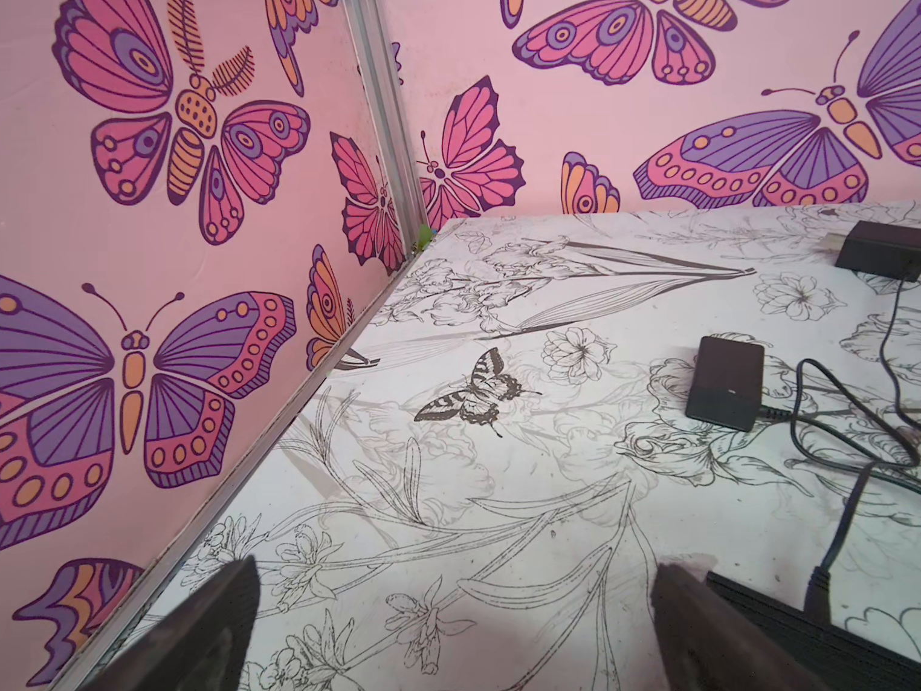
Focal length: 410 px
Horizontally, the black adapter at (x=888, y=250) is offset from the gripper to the right.
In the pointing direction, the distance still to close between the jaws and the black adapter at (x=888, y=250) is 0.241 m.
